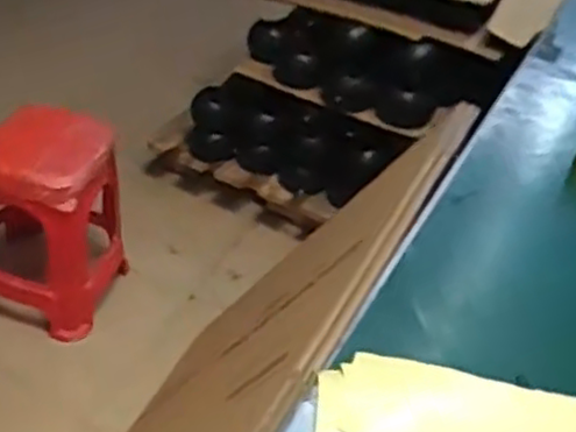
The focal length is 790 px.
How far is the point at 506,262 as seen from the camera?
3.671ft

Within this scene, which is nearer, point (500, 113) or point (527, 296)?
point (527, 296)

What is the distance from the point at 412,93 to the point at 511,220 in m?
0.689

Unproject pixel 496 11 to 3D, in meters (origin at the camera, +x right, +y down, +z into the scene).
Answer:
(0.385, -0.397, 1.812)

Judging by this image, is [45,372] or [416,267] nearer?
[416,267]

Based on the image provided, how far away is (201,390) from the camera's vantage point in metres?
1.281

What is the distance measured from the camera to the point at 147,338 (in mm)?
1716

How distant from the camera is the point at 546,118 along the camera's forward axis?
1.375 metres

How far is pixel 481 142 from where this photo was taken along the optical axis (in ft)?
4.219

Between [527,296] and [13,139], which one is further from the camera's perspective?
[13,139]

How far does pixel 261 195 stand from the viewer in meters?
2.054

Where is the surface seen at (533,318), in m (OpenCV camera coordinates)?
(0.283, 0.131, 1.063)

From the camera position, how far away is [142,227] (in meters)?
2.067

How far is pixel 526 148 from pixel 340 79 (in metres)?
0.701

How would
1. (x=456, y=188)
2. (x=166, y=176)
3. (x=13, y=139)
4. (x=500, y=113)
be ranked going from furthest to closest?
(x=166, y=176)
(x=13, y=139)
(x=500, y=113)
(x=456, y=188)

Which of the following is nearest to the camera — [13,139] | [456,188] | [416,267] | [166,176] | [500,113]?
[416,267]

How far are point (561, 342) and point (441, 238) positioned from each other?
0.190 meters

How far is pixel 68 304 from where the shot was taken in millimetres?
1688

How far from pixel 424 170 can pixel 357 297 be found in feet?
0.950

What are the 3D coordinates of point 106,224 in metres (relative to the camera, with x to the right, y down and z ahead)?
(-0.424, 0.017, 1.818)

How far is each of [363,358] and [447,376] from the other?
87 mm

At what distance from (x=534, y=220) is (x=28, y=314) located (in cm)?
105.9

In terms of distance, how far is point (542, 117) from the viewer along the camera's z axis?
1.373 metres
